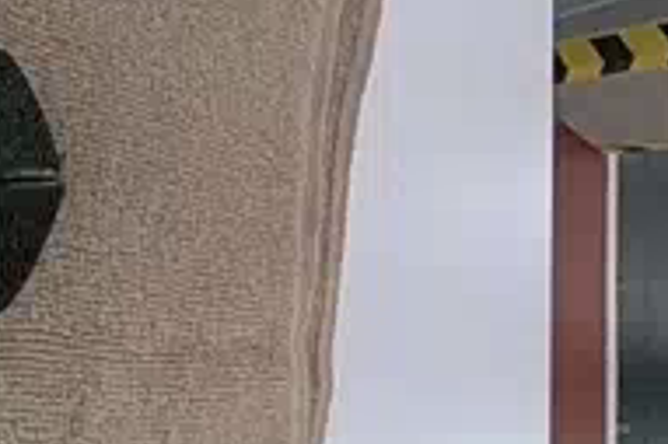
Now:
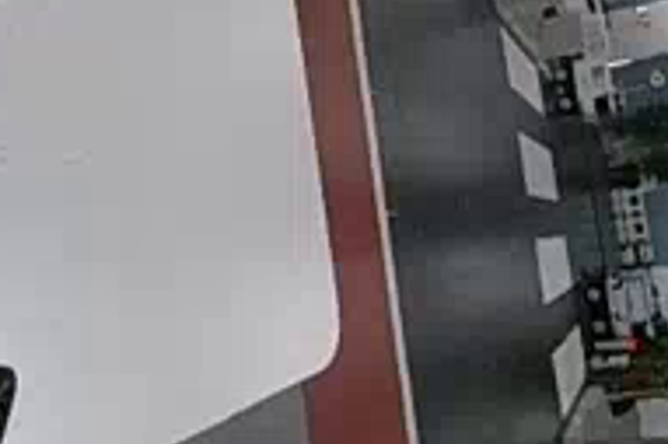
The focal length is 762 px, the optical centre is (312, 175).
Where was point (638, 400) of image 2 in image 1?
out of view
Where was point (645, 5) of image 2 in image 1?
out of view
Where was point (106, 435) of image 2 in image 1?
out of view
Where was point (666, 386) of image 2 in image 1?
out of view
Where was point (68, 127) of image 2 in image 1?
out of view
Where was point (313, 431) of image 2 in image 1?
out of view
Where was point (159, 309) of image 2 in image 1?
out of view
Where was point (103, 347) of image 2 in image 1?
out of view
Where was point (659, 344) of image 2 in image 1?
out of view
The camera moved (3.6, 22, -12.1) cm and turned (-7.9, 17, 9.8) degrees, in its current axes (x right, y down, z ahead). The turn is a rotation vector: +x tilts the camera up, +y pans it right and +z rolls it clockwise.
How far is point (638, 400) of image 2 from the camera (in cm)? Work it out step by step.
In image 1: out of view, so can't triangulate
Estimated depth ~ 799.1 cm
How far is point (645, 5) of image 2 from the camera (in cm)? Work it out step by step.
In image 1: out of view, so can't triangulate
Estimated depth ~ 1172.4 cm
